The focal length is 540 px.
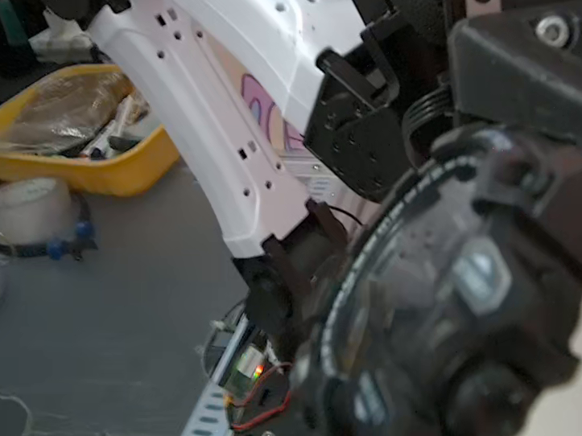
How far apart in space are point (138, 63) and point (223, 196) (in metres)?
0.106

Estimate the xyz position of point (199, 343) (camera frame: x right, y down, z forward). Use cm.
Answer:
(-8.5, 11.3, 58.5)

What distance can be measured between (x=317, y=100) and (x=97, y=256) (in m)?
0.529

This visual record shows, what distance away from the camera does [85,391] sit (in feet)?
1.897

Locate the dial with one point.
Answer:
[439,307]

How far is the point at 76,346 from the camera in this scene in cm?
62.5

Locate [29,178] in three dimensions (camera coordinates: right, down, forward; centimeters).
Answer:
(-34.6, -5.7, 80.9)

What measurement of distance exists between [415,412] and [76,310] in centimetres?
64.5

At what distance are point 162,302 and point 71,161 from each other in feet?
0.820

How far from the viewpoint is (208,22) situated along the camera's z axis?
30.9cm

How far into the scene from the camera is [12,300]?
2.326ft

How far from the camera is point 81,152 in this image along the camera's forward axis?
2.698ft

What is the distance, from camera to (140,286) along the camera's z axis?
26.37 inches

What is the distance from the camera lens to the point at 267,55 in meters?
0.289

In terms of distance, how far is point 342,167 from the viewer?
0.286 meters
